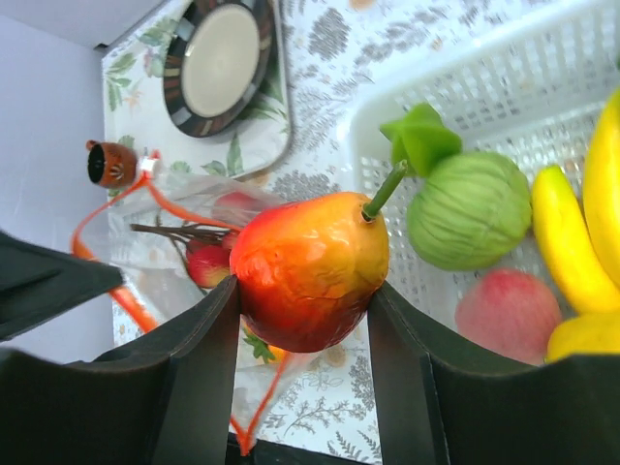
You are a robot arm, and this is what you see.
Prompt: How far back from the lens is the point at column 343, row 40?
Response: The camera sees the point at column 343, row 40 at a depth of 44.3 cm.

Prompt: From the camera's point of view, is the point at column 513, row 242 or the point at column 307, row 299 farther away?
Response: Seen from the camera, of the point at column 307, row 299 and the point at column 513, row 242 the further one is the point at column 513, row 242.

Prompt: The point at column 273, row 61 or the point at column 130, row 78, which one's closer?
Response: The point at column 130, row 78 and the point at column 273, row 61 differ in depth, and the closer of them is the point at column 273, row 61.

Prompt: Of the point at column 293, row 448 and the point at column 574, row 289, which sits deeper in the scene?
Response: Of the point at column 293, row 448 and the point at column 574, row 289, the one sitting further away is the point at column 293, row 448.

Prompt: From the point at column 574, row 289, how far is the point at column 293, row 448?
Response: The estimated distance from the point at column 293, row 448 to the point at column 574, row 289 is 37.2 cm.

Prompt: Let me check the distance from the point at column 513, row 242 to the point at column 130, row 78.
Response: The point at column 513, row 242 and the point at column 130, row 78 sit about 72.2 cm from each other.

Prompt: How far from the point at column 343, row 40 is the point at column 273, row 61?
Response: A straight line from the point at column 273, row 61 to the point at column 343, row 40 would be 10.1 cm long.

